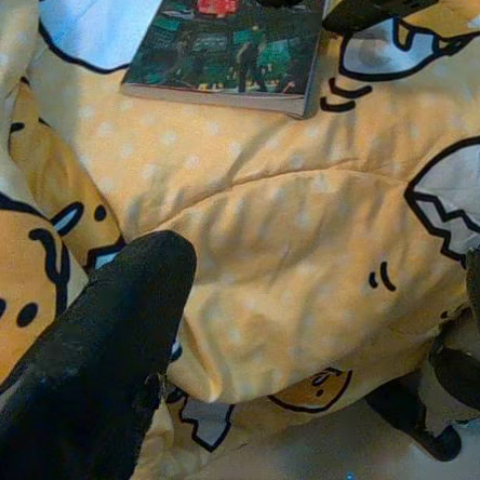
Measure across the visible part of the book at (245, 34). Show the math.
True size ≈ 13.3 cm
Edges: (151, 23), (318, 43)
Size in pixels = sqrt((318 - 151)^2 + (43 - 23)^2) = 168 px
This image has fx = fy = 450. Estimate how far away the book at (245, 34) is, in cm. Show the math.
Distance from the camera = focal length * true size / size in pixels = 450 * 13.3 / 168 = 35.6 cm
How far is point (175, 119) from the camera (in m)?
0.313
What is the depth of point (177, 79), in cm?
31.8
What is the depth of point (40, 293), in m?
0.232
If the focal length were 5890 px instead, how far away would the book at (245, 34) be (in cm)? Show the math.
Distance from the camera = focal length * true size / size in pixels = 5890 * 13.3 / 168 = 466.3 cm
